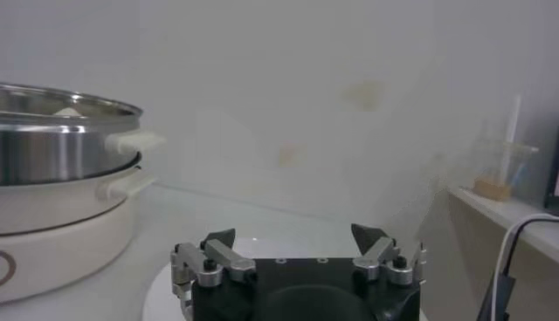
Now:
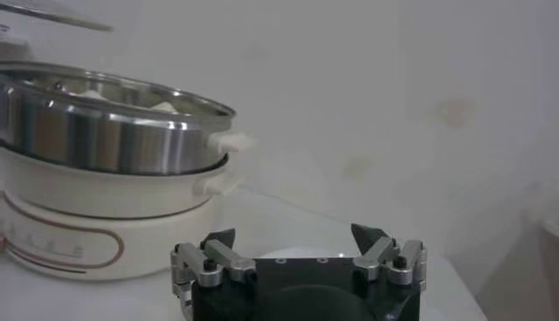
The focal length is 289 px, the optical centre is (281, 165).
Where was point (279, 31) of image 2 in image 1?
[192, 28]
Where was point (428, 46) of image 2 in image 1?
[335, 35]
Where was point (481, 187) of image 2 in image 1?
[396, 162]
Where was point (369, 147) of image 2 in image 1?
[293, 135]
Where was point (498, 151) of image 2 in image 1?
[406, 127]
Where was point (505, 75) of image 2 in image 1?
[403, 58]
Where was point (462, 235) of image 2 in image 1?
[386, 207]
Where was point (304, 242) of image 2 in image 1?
[236, 234]
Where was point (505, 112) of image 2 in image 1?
[407, 91]
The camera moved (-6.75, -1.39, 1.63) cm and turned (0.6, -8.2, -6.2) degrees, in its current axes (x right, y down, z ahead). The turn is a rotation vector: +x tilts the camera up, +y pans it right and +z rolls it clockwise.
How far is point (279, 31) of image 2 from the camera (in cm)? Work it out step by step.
Same point in image 1: (192, 28)
Lens distortion: small
Without the rotation = (192, 28) rotated by (-0.6, 8.2, 6.2) degrees = (250, 29)
Disparity in x = 250 − 279 = -29 px
Pixels from centre = 250 − 281 = -31 px
Depth = (focal length × move right − pixels from centre × move ahead) ÷ disparity = (289 × (-6.75) − (-31) × 1.63) ÷ (-29) = (-1950.75 − (-50.53)) ÷ (-29) = -1900.22 ÷ (-29) = 65.5 cm
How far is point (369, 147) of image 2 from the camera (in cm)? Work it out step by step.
Same point in image 1: (293, 135)
Lens distortion: small
Without the rotation = (293, 135) rotated by (-0.6, 8.2, 6.2) degrees = (338, 141)
Disparity in x = 338 − 369 = -31 px
Pixels from centre = 338 − 281 = 57 px
Depth = (focal length × move right − pixels from centre × move ahead) ÷ disparity = (289 × (-6.75) − 57 × 1.63) ÷ (-31) = (-1950.75 − 92.91) ÷ (-31) = -2043.66 ÷ (-31) = 65.9 cm
